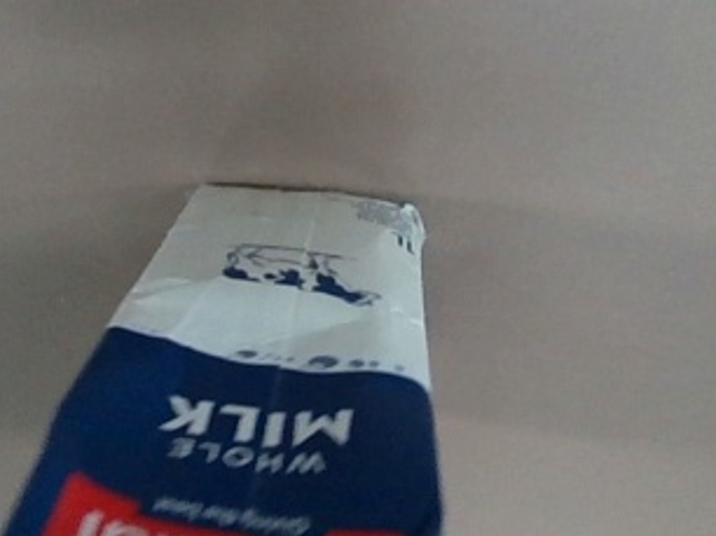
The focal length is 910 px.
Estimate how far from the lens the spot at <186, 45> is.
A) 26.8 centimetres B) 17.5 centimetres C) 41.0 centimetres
A
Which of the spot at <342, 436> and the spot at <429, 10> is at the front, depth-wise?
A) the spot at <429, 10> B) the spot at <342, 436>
B
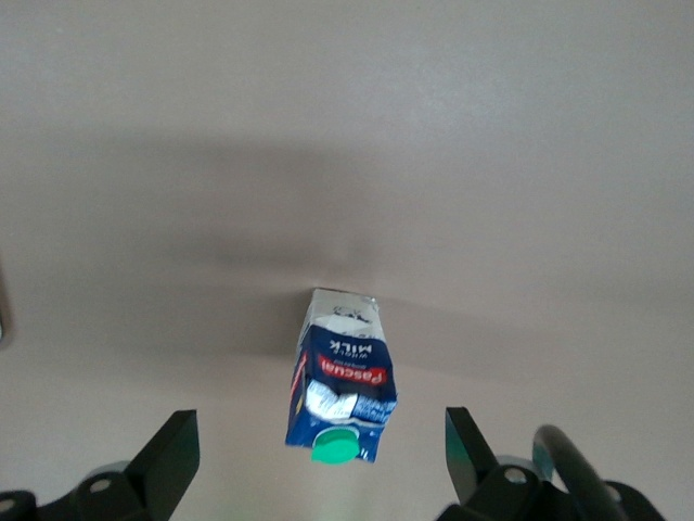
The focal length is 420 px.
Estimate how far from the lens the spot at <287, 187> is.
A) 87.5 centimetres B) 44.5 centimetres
B
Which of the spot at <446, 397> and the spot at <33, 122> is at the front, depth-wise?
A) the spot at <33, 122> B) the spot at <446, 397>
A
